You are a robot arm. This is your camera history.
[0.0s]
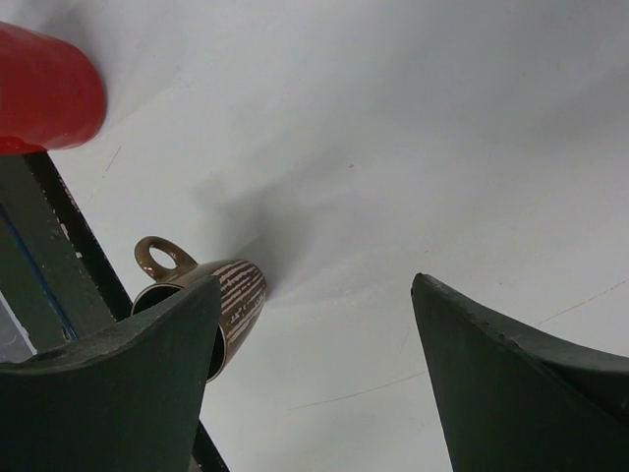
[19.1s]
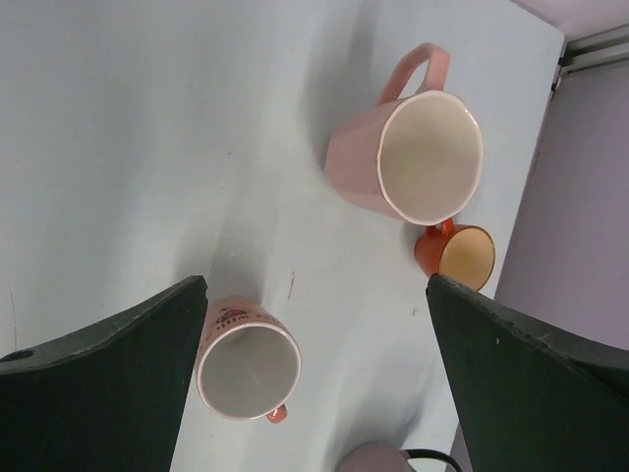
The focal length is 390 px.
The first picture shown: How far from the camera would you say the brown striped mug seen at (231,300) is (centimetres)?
23.5
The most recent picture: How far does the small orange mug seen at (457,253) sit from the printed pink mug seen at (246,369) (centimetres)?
20.2
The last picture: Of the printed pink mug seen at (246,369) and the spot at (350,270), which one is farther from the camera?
spot at (350,270)
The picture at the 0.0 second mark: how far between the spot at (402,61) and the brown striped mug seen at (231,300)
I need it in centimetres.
18.0
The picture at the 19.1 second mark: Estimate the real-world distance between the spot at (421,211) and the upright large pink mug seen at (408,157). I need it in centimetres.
7.4
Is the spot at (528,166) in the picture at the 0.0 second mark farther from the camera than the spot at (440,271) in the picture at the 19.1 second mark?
nope
